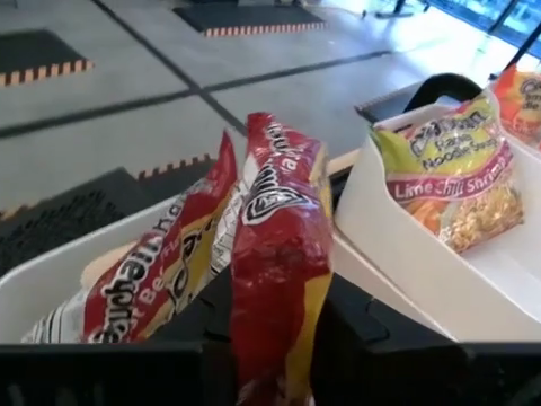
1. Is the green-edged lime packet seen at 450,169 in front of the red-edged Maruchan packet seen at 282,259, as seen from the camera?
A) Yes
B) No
B
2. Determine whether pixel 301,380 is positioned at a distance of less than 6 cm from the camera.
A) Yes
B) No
B
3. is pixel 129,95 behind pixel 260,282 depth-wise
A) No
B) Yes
B
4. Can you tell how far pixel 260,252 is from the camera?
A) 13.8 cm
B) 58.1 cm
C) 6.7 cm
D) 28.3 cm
C
